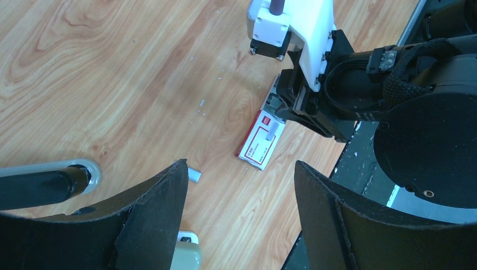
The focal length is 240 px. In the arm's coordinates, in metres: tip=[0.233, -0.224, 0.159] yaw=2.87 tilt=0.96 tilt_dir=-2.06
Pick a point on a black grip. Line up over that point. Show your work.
Black grip: pixel (46, 188)
Going straight down, the gripper lands at: (203, 155)
Gap right in the image ≈ -0.135 m
Gap up in the image ≈ -0.024 m
Image right, in the arm's axes = (cos(yaw), sin(yaw)) = (cos(2.87), sin(2.87)) = (-0.963, 0.268)
Image up, in the arm's axes = (-sin(yaw), cos(yaw)) = (-0.268, -0.963)
Move = gap right × image right + gap up × image up = -0.135 × (-0.963, 0.268) + (-0.024) × (-0.268, -0.963) = (0.136, -0.013) m
Goal = tip + move = (0.233, -0.224) + (0.136, -0.013) = (0.369, -0.237) m
Distance to move = √(0.136² + (-0.013)²) = 0.137 m
Already lined up (within 0.02 m)? 0.137 ≥ 0.02, so no
